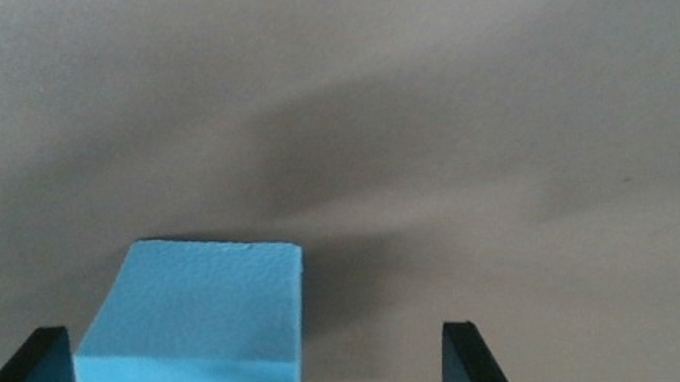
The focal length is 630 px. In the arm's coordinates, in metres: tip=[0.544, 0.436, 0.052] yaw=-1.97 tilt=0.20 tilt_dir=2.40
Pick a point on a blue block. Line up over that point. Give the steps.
Blue block: pixel (188, 355)
Where the gripper would land: (259, 328)
Offset right in the picture ≈ -0.017 m
Offset up in the picture ≈ -0.003 m
Picture right, in the arm's axes = (cos(yaw), sin(yaw)) = (cos(-1.97), sin(-1.97)) = (-0.389, -0.921)
Picture up, in the arm's axes = (-sin(yaw), cos(yaw)) = (0.921, -0.389)
Move = offset right × picture right + offset up × picture up = -0.017 × (-0.389, -0.921) + (-0.003) × (0.921, -0.389) = (0.004, 0.017) m
Goal = tip + move = (0.544, 0.436) + (0.004, 0.017) = (0.548, 0.453) m
Distance to move = √(0.004² + 0.017²) = 0.017 m
Lined up to begin with (within 0.02 m)? 0.017 < 0.02, so yes
